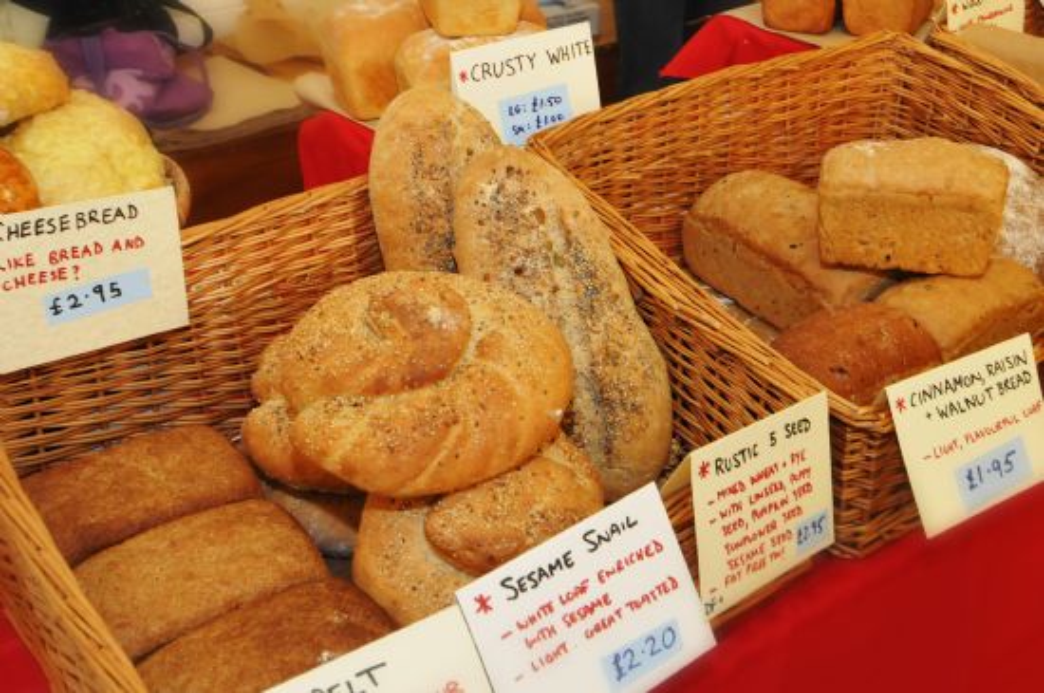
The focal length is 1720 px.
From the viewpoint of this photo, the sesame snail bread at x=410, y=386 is 1118 millimetres away.
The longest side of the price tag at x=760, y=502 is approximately 165 millimetres.
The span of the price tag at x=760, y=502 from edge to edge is 111 millimetres.
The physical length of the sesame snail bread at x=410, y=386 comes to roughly 214 millimetres.
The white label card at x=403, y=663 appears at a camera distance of 990 millimetres.
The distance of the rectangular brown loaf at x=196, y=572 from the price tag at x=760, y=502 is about 383 millimetres.
